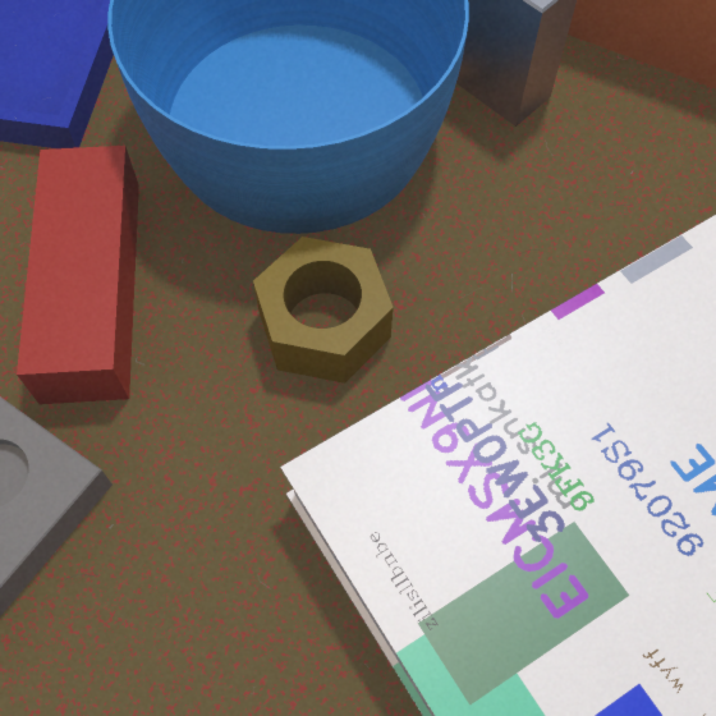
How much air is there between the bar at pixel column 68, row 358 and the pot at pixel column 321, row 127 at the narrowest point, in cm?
approx. 0.9 cm

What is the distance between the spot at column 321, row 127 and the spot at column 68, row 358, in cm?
approx. 12.7 cm

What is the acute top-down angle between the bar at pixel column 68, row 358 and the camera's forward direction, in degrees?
approx. 4 degrees

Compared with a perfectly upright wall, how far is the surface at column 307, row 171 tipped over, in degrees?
approx. 3 degrees

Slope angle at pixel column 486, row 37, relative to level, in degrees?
approx. 90 degrees

